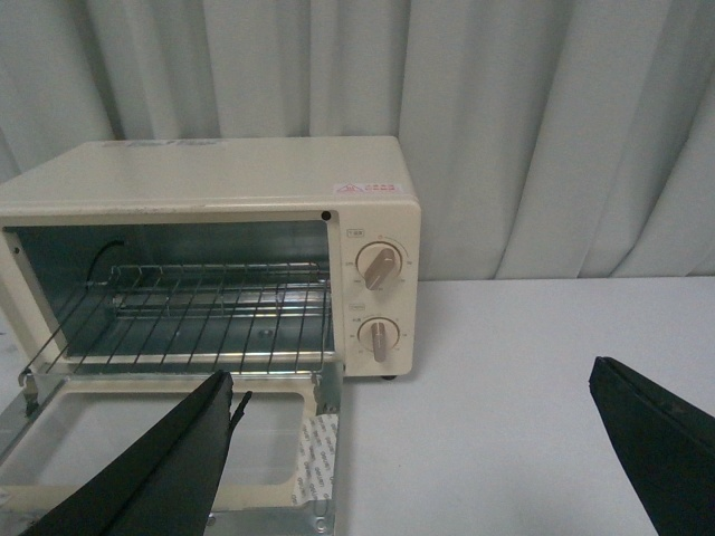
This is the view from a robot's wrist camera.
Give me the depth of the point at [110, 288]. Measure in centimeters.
Somewhere near 48.8 cm.
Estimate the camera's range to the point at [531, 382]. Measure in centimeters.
Its depth is about 46.2 cm.
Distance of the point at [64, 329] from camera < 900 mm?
yep
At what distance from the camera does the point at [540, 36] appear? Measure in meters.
The point at [540, 36] sits about 0.458 m away.
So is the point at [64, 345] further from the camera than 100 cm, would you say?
nope
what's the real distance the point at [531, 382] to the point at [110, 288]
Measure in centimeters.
roughly 46.5 cm
